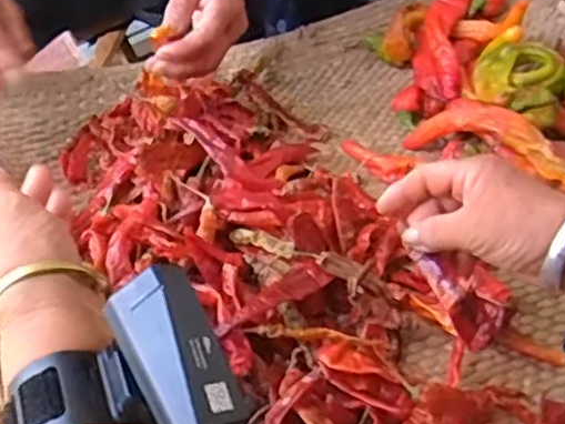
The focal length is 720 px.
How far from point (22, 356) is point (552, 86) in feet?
1.661

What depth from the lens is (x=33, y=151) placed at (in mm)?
628

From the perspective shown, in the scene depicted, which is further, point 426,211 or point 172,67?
point 172,67

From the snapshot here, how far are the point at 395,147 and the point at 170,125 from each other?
8.16 inches

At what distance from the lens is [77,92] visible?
68.8 cm

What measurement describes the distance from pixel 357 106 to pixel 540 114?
0.578 ft

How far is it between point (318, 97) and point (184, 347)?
1.577 feet

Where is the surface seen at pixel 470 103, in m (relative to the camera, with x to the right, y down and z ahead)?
(0.161, -0.093, 0.625)

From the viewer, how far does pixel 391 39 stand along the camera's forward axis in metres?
0.717

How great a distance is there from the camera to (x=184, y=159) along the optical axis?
569 millimetres

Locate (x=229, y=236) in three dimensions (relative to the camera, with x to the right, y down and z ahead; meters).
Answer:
(-0.041, 0.019, 0.543)

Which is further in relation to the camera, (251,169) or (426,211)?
(251,169)

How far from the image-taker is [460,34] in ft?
2.353

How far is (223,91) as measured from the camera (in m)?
0.678

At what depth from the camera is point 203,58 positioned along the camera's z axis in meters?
0.565

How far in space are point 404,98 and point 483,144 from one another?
3.77 inches

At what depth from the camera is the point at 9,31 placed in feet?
1.757

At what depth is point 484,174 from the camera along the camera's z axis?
0.418m

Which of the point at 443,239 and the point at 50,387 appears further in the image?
the point at 443,239

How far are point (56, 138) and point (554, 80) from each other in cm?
44.2

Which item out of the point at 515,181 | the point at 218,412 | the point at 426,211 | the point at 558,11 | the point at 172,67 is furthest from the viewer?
the point at 558,11

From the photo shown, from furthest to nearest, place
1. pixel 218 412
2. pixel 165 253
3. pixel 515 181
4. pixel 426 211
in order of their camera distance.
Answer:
1. pixel 165 253
2. pixel 426 211
3. pixel 515 181
4. pixel 218 412

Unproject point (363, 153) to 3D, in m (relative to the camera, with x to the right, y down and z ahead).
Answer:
(0.070, -0.051, 0.628)
